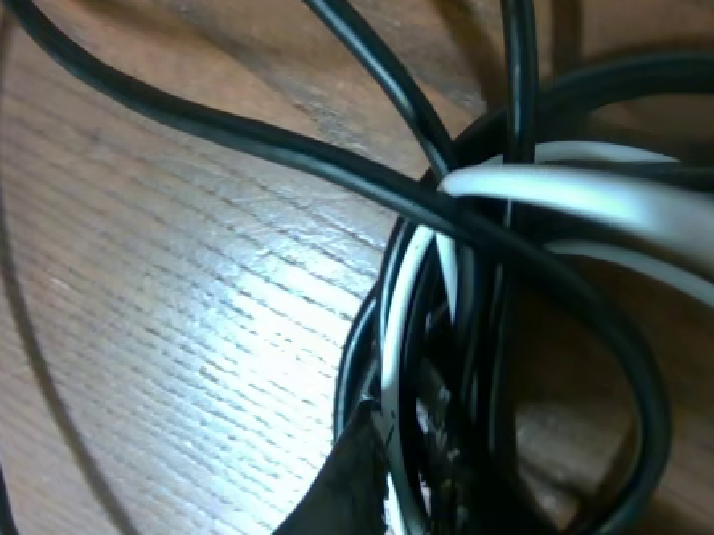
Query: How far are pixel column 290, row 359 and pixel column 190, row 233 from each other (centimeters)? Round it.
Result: 3 cm
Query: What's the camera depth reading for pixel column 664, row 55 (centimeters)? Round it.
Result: 8 cm
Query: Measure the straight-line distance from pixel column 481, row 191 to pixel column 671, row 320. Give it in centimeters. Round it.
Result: 4 cm
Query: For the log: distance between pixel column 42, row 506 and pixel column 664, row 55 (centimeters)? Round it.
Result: 18 cm
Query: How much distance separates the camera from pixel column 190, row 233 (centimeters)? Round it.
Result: 11 cm
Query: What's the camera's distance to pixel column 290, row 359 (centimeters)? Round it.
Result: 11 cm
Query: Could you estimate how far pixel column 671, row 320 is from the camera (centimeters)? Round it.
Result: 9 cm
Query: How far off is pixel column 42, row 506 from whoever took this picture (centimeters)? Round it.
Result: 15 cm
